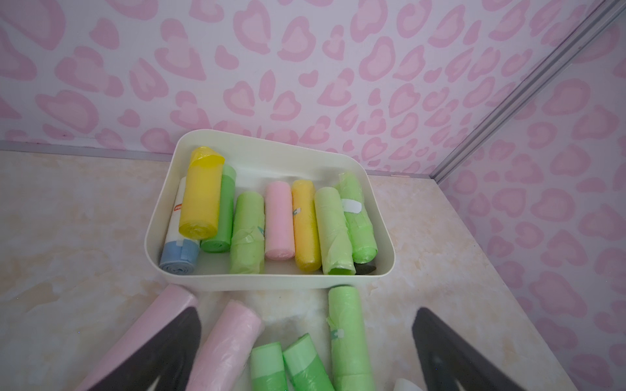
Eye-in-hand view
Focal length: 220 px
* **jaw tip to the light green roll near (353, 376) distance:** 24 cm
* **remaining fingertip advance to the storage box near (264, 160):** 37 cm
* **lateral correction for the storage box:** left
